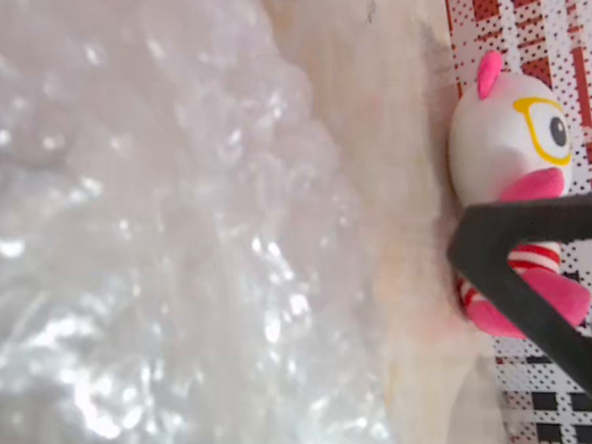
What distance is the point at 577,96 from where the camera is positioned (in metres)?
0.571

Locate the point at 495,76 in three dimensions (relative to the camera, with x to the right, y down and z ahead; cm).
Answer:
(14.2, -9.8, 45.0)

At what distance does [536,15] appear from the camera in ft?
1.916

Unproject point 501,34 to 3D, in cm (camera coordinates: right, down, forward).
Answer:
(19.3, -16.8, 59.5)

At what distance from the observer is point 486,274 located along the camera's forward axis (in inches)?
6.33

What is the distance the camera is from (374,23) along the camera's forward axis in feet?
1.227

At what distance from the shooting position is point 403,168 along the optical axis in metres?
0.393

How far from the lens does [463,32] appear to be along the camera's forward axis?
60.9cm

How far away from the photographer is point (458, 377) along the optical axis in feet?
1.490

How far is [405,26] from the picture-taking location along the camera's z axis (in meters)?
0.448

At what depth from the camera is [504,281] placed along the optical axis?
0.162 metres
